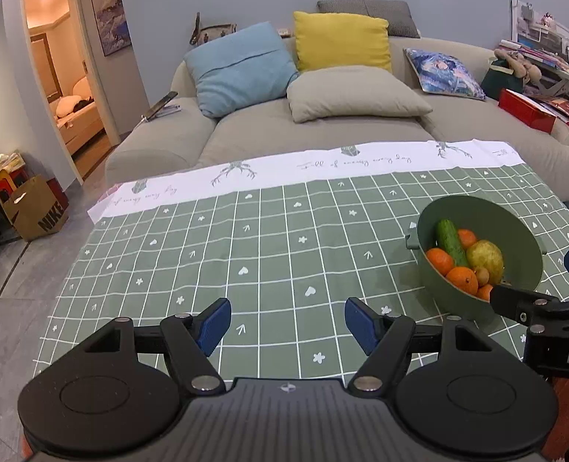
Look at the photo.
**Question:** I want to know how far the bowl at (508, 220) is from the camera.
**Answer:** Looks like 31.8 centimetres.

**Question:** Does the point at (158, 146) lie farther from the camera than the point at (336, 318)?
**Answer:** Yes

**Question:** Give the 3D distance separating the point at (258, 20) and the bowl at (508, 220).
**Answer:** Roughly 143.7 centimetres in a straight line.

